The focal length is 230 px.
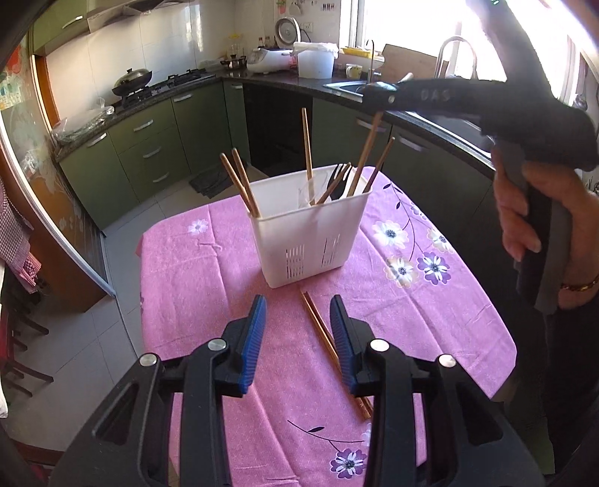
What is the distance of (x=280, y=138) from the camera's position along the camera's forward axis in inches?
48.81

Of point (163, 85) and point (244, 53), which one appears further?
point (244, 53)

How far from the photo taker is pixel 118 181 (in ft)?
3.937

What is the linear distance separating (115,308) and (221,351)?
4.749 ft

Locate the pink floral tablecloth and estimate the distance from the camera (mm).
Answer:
(194, 284), 351 mm

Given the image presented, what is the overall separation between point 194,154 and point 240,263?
5.075ft

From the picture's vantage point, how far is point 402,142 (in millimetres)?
704

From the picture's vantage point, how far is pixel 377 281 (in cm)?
35.7

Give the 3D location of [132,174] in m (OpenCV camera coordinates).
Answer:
(-1.155, -0.502, 1.262)

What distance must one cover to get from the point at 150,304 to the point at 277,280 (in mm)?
224

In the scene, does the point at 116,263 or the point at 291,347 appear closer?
the point at 291,347

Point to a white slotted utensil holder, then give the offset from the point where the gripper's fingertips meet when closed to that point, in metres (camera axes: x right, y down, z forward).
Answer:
(310, 239), offset (0.017, -0.042, 0.148)

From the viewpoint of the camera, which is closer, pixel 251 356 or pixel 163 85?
pixel 251 356

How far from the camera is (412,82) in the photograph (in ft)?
0.311

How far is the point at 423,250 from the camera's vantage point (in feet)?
1.300

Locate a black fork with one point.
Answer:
[337, 189]

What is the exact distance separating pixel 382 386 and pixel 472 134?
1.184 meters

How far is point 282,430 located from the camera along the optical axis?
22.0 centimetres

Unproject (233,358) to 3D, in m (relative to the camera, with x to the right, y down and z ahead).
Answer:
(-0.024, 0.042, 0.077)

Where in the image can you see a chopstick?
(365, 153)

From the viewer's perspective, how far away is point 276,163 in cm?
142.3
